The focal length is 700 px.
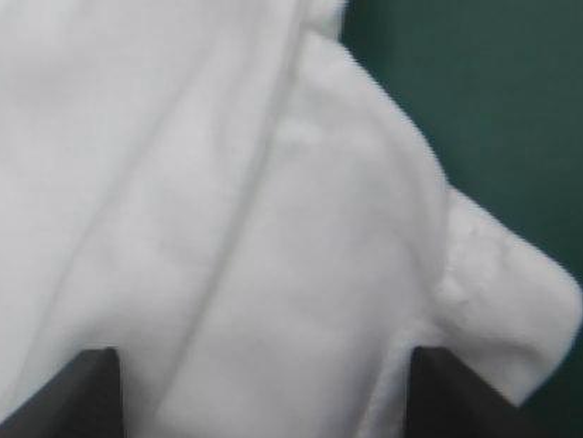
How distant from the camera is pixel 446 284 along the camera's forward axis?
12.0 centimetres

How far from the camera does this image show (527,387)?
0.118 metres

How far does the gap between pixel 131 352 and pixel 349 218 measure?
47mm

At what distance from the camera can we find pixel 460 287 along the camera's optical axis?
118 mm

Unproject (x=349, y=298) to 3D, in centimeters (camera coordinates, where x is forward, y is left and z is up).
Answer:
(12.3, -1.0, -1.4)

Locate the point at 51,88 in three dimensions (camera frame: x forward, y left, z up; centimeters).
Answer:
(15.0, 5.2, 2.9)

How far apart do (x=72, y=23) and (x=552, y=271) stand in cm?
10.8

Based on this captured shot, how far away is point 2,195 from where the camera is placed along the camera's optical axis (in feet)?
0.505

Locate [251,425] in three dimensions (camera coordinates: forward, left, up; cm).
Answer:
(12.3, 0.7, -3.7)

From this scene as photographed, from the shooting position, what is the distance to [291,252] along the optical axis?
126mm

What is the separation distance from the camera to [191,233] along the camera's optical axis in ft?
0.417

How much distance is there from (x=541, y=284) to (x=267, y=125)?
5.4 centimetres

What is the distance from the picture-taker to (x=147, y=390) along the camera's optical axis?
12.8cm

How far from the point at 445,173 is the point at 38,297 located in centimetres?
8.8

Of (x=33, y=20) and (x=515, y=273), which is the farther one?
(x=33, y=20)

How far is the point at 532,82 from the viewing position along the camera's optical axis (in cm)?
12.2

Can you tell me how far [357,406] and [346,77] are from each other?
58mm

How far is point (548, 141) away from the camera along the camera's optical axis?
121mm
